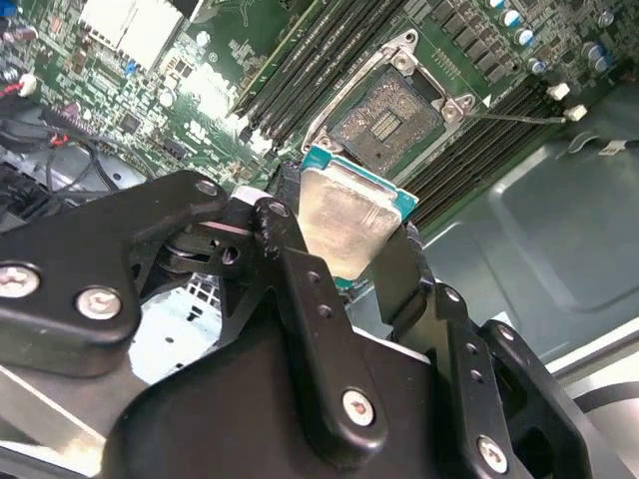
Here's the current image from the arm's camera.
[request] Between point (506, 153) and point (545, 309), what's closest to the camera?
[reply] That would be point (545, 309).
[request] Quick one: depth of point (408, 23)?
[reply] I'd say 23.0 centimeters.
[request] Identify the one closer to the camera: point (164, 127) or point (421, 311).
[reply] Point (421, 311) is nearer the lens.
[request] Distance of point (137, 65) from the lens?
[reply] 24.5 centimeters, roughly.
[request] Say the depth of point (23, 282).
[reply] 5.7 centimeters or so.
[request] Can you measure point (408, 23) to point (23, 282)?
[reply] Approximately 23.8 centimeters.
